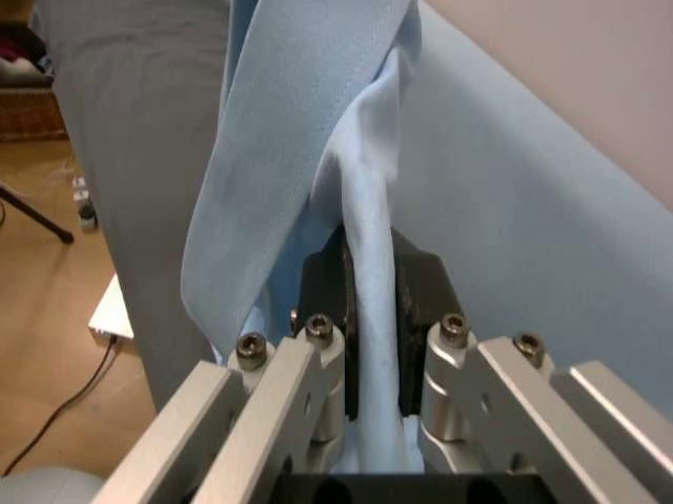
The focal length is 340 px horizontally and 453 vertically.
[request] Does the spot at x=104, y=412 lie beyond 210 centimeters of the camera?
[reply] no
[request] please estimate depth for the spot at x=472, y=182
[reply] about 70.0 centimeters
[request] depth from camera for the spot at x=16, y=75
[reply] about 113.8 centimeters
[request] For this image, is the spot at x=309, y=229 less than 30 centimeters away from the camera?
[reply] yes
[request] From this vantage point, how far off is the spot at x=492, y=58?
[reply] about 70.5 centimeters
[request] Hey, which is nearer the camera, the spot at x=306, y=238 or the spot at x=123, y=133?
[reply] the spot at x=306, y=238
